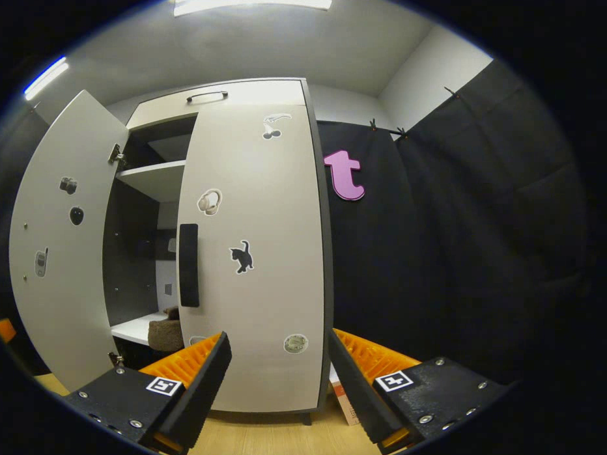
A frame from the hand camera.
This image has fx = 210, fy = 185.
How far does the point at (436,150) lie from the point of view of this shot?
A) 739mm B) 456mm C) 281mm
A) 739mm
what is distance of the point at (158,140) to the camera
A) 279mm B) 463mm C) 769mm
B) 463mm
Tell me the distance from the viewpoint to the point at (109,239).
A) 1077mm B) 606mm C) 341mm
C) 341mm
